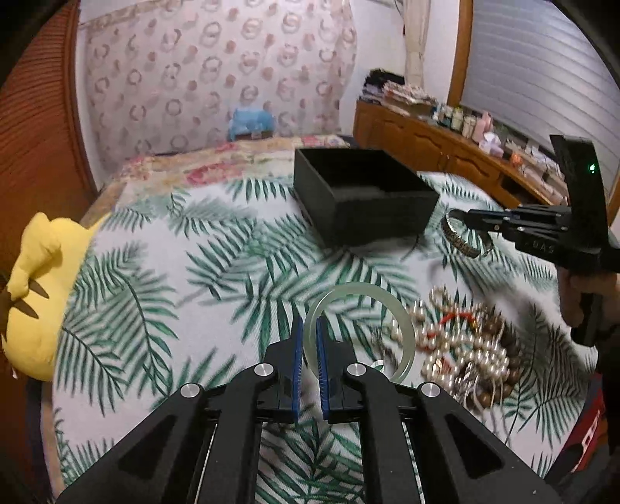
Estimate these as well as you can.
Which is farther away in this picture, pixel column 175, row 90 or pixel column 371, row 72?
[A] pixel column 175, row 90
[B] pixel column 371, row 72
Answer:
B
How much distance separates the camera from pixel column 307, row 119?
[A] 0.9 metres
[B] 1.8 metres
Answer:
B
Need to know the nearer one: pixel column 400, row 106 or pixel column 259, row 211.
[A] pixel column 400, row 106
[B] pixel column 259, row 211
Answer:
B
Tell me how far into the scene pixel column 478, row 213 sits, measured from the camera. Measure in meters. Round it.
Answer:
0.2 metres
